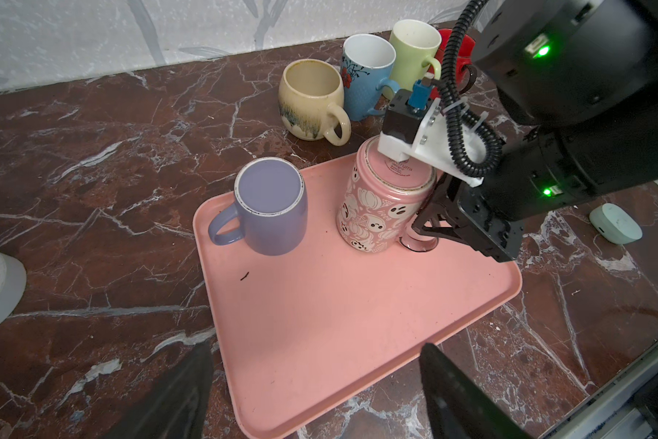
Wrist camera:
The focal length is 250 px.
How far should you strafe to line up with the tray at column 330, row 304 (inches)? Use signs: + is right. 0.7
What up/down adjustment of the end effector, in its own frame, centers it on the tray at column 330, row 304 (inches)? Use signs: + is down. 5.2
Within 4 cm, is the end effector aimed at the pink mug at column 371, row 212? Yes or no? No.
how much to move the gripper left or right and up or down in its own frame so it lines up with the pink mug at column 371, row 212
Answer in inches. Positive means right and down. 2.4, 1.1
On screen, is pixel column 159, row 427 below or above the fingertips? Below.
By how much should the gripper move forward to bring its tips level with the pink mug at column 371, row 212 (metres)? 0.182
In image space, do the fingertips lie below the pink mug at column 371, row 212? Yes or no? Yes.
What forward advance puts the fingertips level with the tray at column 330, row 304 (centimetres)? 16.3
